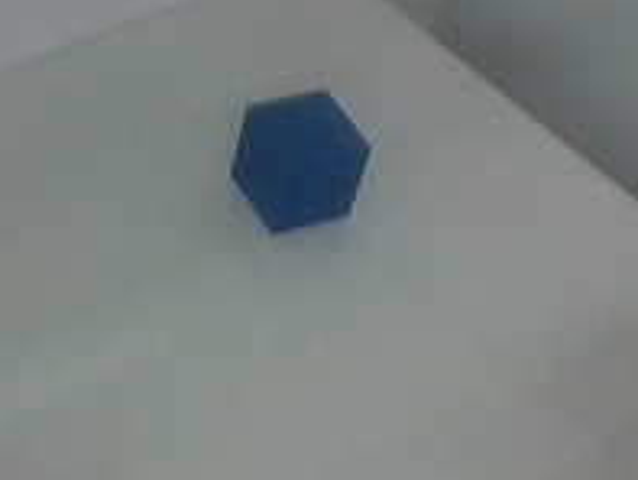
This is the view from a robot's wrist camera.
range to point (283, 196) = 0.780 m
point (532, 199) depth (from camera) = 0.842 m
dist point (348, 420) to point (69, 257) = 0.169 m
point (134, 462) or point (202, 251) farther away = point (202, 251)
